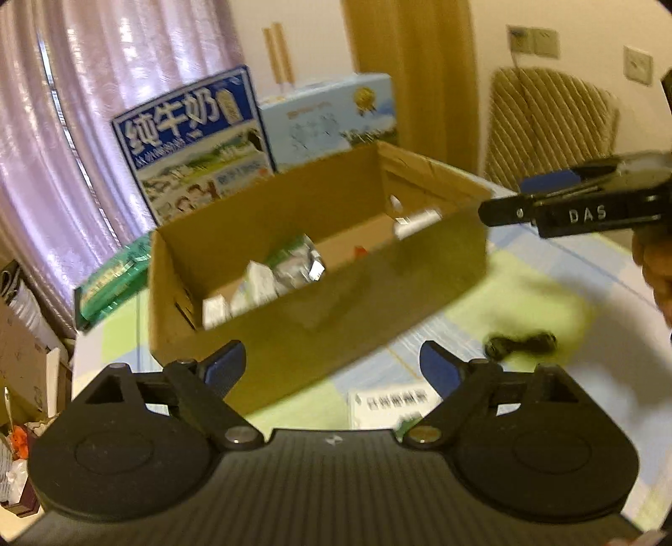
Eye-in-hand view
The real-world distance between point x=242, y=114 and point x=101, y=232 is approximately 1154 mm.
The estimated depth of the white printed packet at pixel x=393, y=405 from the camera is 240 mm.
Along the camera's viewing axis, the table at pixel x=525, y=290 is 337 mm out.
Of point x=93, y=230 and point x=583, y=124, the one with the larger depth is point x=93, y=230.
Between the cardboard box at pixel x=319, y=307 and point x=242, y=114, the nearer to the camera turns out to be the cardboard box at pixel x=319, y=307.
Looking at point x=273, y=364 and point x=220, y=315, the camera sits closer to point x=273, y=364.
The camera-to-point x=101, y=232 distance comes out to 1136 mm.
